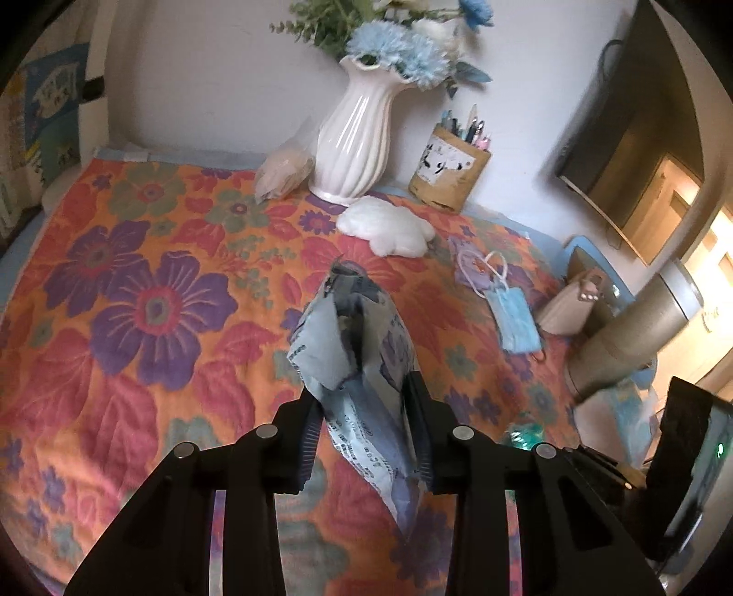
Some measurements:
> At which pixel can you see the pen holder, and how far away, in millimeters?
(451, 174), 357 mm
> Report the depth value at the floral cloth near (151, 294). (in millimeters)
I'd say 163 mm.
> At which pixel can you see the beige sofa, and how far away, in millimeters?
I don't see a beige sofa.
> Locate the blue-grey printed soft packet with one point.
(358, 349)
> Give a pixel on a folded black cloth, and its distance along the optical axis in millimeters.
This image doesn't seem to have a folded black cloth in it.
